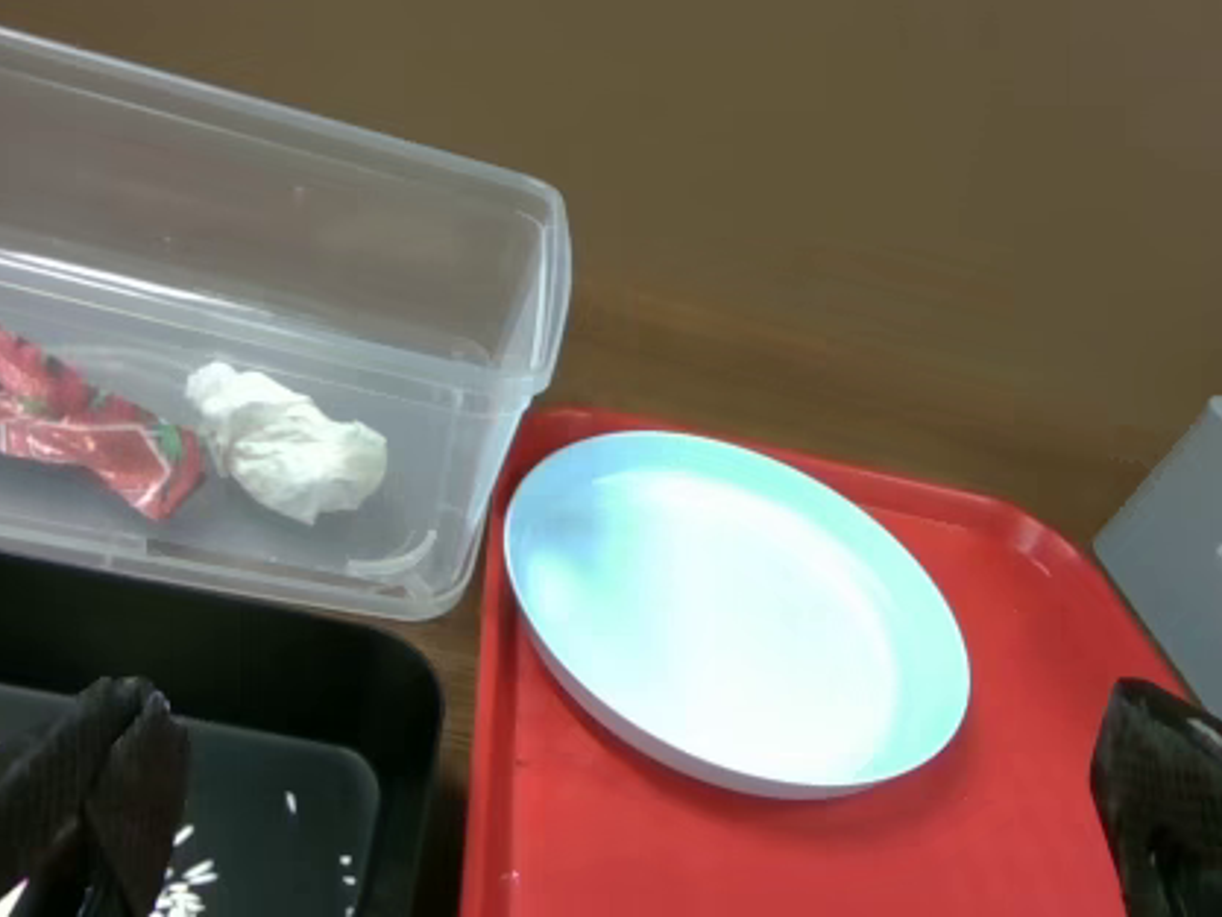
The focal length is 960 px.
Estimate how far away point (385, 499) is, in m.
0.318
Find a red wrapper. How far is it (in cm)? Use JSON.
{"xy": [10, 399], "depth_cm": 29.2}
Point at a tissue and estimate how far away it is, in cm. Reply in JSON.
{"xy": [288, 440], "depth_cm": 29.7}
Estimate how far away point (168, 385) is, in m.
0.284
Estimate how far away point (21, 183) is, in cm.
41.6
